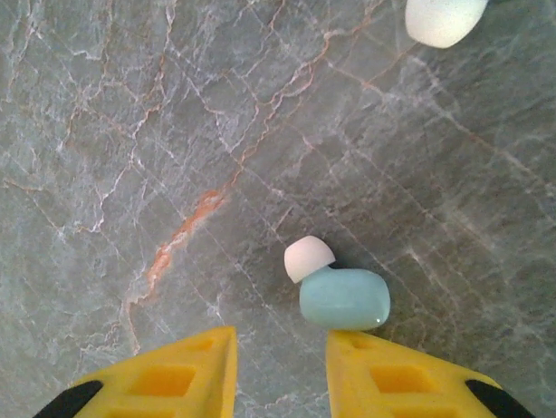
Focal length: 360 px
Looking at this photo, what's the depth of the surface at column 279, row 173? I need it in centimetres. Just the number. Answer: 9.0
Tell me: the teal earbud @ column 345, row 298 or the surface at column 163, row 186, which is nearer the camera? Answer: teal earbud @ column 345, row 298
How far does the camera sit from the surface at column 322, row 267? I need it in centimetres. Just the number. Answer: 9.0
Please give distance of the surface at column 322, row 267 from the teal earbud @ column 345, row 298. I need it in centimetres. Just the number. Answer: 1.1
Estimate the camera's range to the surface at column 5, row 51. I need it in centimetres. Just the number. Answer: 12.7
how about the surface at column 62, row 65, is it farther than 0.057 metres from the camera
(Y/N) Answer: Y
